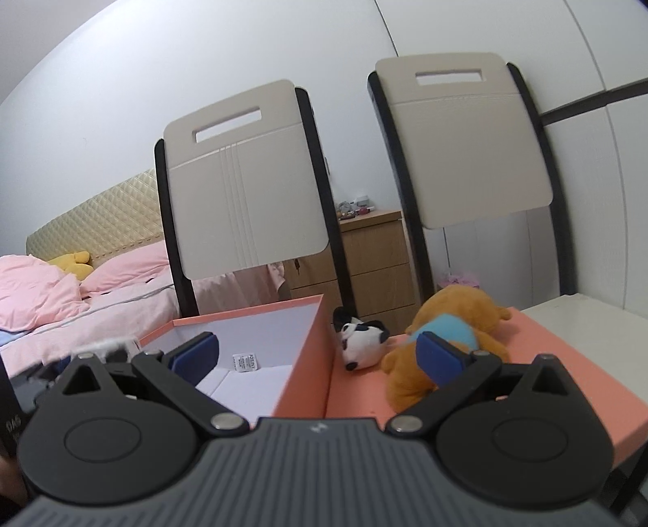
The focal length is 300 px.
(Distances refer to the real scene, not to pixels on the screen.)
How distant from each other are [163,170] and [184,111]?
3.275 feet

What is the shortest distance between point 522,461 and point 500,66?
2.204 ft

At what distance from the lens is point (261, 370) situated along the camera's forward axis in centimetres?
50.1

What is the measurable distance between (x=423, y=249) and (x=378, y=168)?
35.37 inches

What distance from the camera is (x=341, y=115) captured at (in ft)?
4.096

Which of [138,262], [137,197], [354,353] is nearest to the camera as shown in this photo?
[354,353]

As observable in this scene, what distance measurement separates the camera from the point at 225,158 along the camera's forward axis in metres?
0.515

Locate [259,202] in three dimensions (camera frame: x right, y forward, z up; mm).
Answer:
(-111, 512, 106)

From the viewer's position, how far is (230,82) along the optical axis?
1.239m

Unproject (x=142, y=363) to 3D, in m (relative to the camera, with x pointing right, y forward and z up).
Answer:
(-0.054, 0.076, -0.030)

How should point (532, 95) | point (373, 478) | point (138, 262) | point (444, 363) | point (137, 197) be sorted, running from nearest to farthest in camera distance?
1. point (373, 478)
2. point (444, 363)
3. point (532, 95)
4. point (138, 262)
5. point (137, 197)

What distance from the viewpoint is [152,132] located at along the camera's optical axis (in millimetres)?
1284

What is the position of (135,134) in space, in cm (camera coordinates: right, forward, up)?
(-99.6, 128.9, 68.5)

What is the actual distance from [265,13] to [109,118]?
105.2 centimetres

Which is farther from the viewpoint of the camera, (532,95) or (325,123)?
(325,123)

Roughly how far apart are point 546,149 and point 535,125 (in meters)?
0.052

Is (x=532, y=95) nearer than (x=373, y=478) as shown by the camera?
No

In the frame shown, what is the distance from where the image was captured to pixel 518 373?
0.244 ft

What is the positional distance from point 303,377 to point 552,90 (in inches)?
24.68

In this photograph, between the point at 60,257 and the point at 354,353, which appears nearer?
the point at 354,353

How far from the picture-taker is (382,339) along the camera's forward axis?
14.18 inches

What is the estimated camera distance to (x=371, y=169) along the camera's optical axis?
1280mm

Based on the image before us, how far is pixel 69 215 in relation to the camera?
4.229 ft
